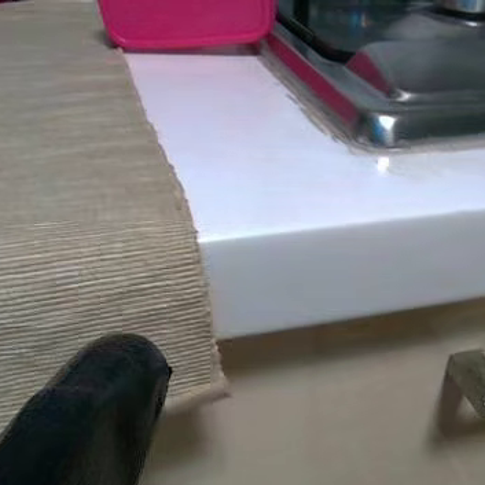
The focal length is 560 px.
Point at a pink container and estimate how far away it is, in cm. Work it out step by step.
Pixel: (138, 24)
Opposite edges: (105, 24), (271, 24)
Size in the image = 271 - 105 = 166 px
True size ≈ 8.9 cm
Distance = focal length * true size / size in the image = 560 * 8.9 / 166 = 30.0 cm
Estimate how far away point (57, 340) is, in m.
0.141
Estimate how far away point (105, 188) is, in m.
0.161
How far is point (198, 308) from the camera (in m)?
0.148
